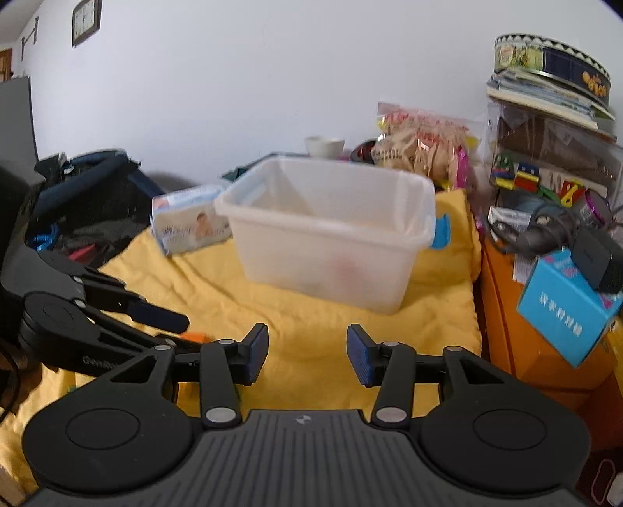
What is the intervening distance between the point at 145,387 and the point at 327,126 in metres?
0.797

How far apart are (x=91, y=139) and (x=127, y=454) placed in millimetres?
1471

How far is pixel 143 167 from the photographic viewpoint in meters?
1.051

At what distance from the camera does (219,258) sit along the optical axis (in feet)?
1.548

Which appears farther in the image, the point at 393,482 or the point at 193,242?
the point at 193,242

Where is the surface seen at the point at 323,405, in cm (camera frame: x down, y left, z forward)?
(13.6, -1.3, 25.8)

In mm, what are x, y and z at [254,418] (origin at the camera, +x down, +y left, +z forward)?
(33, 12, 56)

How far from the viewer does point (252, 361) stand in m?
0.096

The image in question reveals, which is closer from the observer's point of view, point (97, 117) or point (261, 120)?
point (261, 120)

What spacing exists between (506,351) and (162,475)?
341 mm

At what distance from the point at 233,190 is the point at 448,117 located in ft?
1.881

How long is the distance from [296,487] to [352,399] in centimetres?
24.7

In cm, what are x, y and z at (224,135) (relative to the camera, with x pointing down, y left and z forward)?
(-41.7, 28.2, 86.0)

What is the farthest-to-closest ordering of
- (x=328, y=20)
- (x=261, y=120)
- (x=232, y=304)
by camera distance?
(x=261, y=120) → (x=328, y=20) → (x=232, y=304)

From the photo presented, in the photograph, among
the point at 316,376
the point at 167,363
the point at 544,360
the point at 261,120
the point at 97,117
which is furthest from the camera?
the point at 97,117

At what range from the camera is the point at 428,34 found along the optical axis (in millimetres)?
501

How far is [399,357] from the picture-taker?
0.282ft

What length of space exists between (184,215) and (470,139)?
0.675 m

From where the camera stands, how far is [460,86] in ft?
1.802

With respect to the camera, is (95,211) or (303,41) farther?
(95,211)

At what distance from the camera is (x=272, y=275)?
1.332ft

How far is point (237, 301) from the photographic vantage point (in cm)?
38.9

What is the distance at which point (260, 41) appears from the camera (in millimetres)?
645
